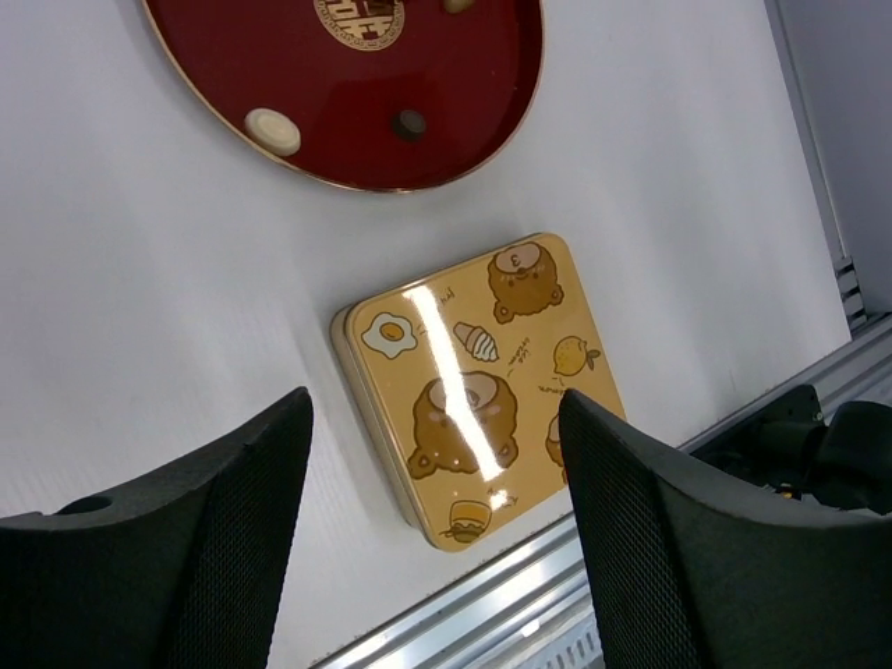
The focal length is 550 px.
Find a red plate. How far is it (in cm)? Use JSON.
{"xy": [339, 66], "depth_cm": 40.4}
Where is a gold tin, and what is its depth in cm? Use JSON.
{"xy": [463, 358], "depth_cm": 37.2}
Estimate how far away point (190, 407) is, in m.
0.36
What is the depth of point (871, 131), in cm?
64.4
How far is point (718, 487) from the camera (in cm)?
8.4
